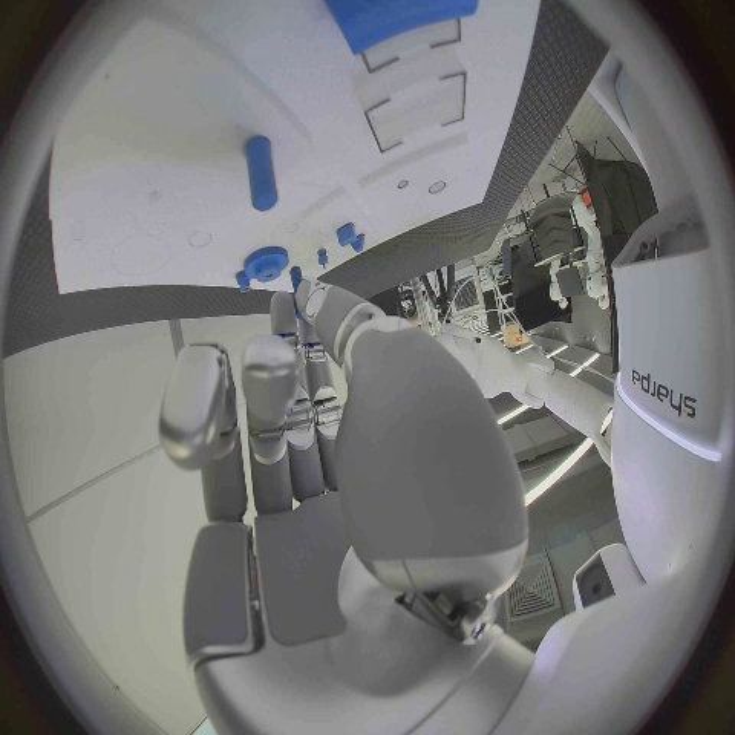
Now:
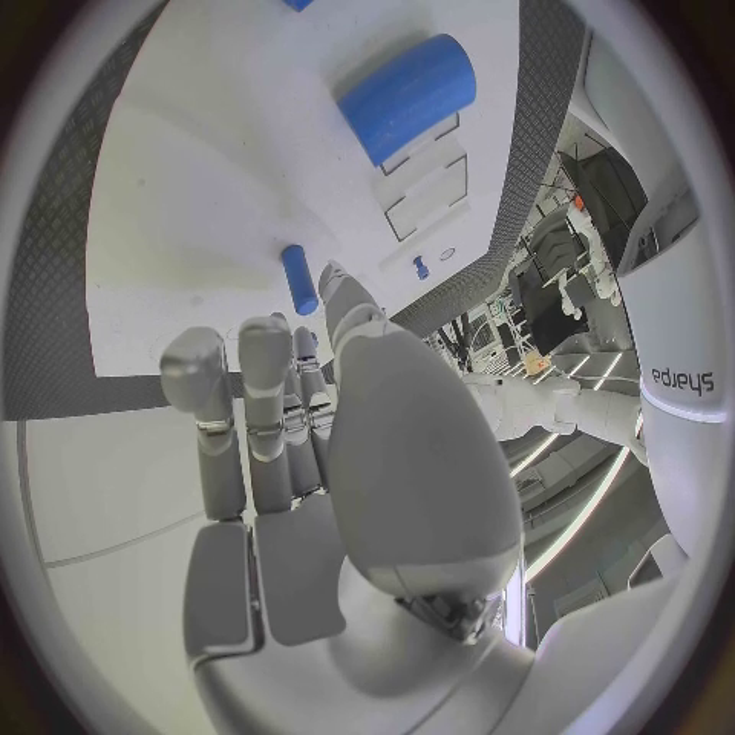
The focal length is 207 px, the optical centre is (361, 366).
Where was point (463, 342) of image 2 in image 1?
[445, 295]
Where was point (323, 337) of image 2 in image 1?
[295, 253]
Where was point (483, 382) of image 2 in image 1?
[461, 335]
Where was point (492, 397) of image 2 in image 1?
[468, 352]
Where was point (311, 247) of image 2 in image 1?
[279, 141]
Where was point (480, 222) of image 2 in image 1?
[476, 163]
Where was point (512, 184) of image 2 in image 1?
[517, 134]
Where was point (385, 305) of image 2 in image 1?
[365, 230]
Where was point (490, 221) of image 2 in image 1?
[488, 166]
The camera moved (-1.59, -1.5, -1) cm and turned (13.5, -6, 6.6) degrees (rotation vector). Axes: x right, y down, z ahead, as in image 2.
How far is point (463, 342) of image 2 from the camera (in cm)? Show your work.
Match in image 1: (445, 295)
Lens distortion: too large to triangulate
Depth ~ 79.7 cm
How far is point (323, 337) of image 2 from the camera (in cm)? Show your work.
Match in image 1: (295, 253)
Lens distortion: too large to triangulate
Depth ~ 30.8 cm
